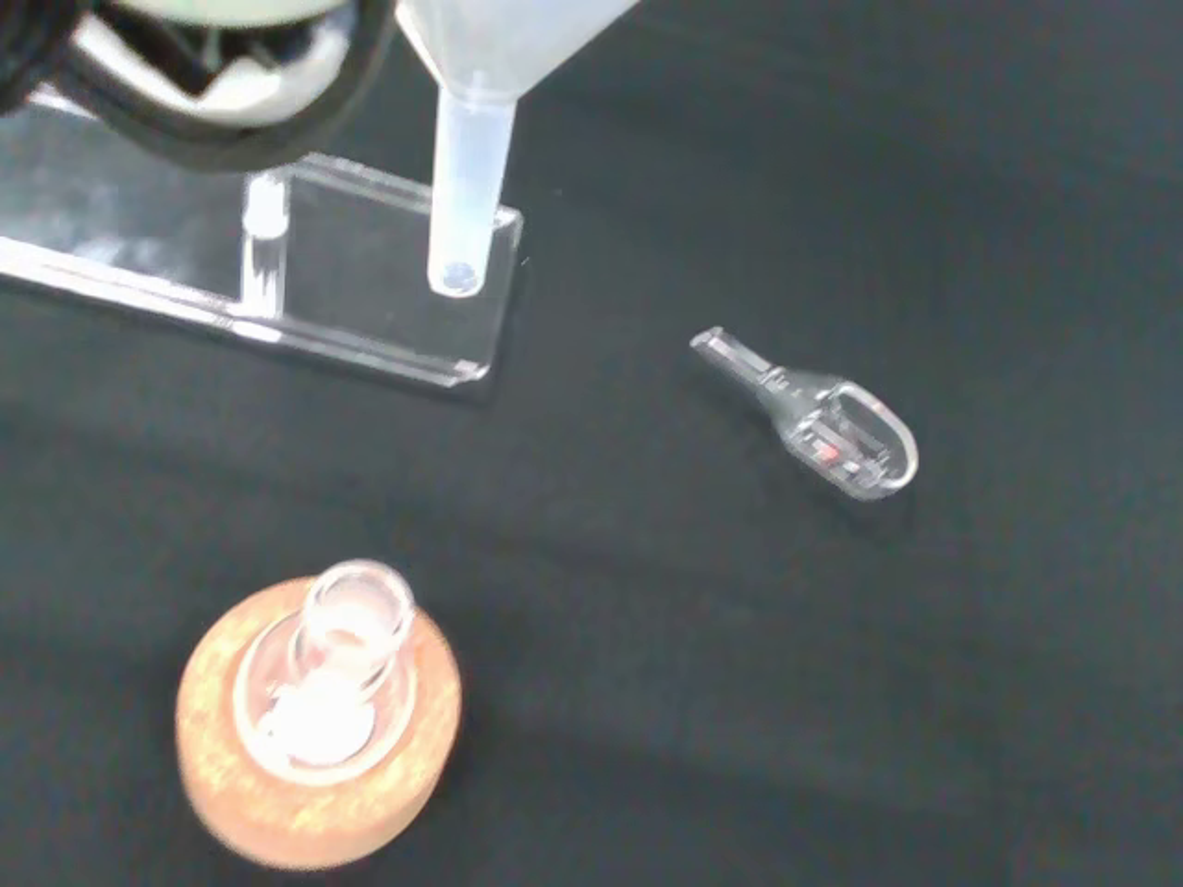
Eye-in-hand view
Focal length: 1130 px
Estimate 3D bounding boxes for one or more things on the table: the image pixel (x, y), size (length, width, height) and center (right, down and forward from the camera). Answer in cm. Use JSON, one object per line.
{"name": "round cork stand", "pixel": [267, 819], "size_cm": [7.7, 7.3, 3.4], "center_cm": [-8.1, 8.6, 33.4]}

